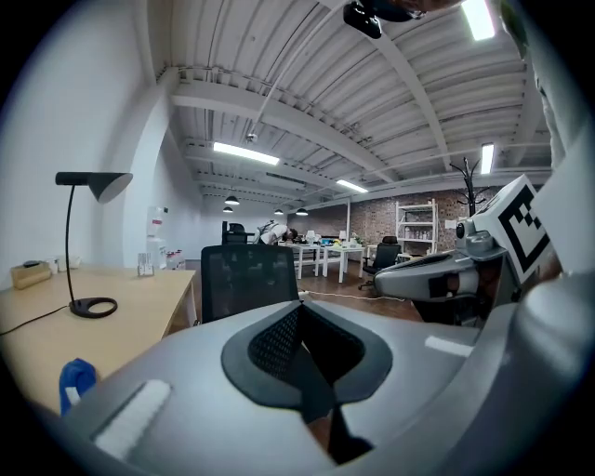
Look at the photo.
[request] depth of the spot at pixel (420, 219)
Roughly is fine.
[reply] Looks like 10 ft.
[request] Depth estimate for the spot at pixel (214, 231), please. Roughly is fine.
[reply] Looks like 15 ft.
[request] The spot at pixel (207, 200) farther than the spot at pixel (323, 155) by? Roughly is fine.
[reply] Roughly 5 ft farther from the camera.
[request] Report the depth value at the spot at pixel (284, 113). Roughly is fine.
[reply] About 5 ft.
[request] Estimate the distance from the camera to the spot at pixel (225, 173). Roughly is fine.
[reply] Roughly 14 ft from the viewpoint.
